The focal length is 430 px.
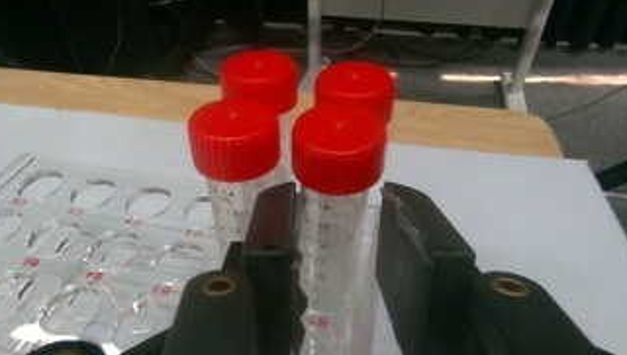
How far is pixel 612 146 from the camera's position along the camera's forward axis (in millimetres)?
1384

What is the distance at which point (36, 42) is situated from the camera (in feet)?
4.456

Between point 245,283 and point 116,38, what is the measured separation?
5.181 feet

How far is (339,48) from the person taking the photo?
193.8cm

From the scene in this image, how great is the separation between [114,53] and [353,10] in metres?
0.855

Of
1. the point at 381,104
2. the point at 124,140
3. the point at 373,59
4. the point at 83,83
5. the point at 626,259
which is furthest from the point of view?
the point at 373,59

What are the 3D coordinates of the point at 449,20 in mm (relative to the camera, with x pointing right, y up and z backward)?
(475, 548, -1534)

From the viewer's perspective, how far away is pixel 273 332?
0.072 meters

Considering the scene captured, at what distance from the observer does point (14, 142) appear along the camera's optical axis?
312 mm

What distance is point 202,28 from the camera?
1.961m

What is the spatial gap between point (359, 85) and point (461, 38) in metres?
2.111

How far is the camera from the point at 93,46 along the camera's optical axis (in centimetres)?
140.6

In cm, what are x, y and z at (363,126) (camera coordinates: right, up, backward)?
(0.9, 1.0, -8.2)

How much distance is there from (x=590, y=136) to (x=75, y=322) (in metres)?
1.639

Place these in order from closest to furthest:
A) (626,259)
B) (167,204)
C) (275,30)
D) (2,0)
(167,204)
(626,259)
(2,0)
(275,30)

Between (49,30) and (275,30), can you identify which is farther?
(275,30)

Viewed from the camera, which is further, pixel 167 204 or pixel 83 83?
pixel 83 83

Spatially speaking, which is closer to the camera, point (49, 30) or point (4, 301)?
point (4, 301)

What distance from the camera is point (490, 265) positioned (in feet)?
0.728

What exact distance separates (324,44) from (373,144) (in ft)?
6.471

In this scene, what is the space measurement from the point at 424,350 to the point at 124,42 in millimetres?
1613

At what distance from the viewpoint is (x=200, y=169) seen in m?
0.096

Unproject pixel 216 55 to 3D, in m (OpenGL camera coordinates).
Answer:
(-0.436, 0.542, -1.914)
